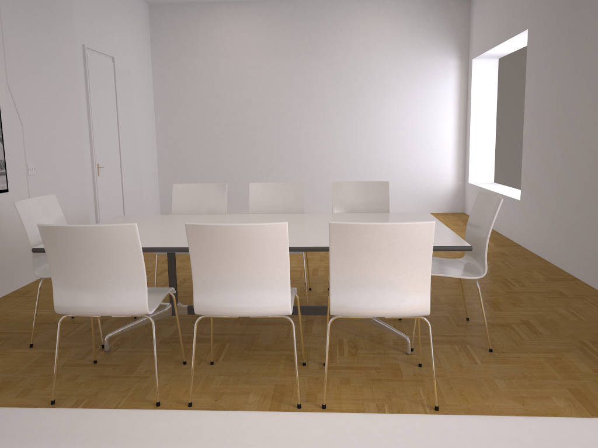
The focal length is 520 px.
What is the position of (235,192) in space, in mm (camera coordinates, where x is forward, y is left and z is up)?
(8856, 1094, 349)

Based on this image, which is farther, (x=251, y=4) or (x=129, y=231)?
(x=251, y=4)

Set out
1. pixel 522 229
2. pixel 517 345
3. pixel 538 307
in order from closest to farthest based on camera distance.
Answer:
pixel 517 345 < pixel 538 307 < pixel 522 229

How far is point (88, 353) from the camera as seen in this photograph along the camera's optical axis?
322 centimetres

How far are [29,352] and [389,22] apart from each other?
713 centimetres

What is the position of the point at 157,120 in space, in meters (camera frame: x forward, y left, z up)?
(8.76, 2.39, 1.57)

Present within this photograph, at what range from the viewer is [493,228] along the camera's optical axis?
23.2 ft

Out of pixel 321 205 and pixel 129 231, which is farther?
pixel 321 205

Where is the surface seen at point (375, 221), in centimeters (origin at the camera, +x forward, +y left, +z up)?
(356, -52, -6)

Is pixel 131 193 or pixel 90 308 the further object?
pixel 131 193

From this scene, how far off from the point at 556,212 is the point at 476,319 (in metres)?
2.05

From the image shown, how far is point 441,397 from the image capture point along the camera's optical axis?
102 inches

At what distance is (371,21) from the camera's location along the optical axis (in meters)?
8.31

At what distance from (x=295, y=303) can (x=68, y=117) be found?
334cm

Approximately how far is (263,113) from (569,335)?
20.6 feet

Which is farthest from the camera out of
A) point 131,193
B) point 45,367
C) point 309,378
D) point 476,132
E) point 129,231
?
point 476,132

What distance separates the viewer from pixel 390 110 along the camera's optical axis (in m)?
8.49

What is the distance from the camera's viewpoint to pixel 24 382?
2835 mm

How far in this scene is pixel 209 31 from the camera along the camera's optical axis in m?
8.49

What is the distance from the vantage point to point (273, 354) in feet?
10.3

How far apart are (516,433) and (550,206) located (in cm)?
497

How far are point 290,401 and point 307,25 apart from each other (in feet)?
23.1

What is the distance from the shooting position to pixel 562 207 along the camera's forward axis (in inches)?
195
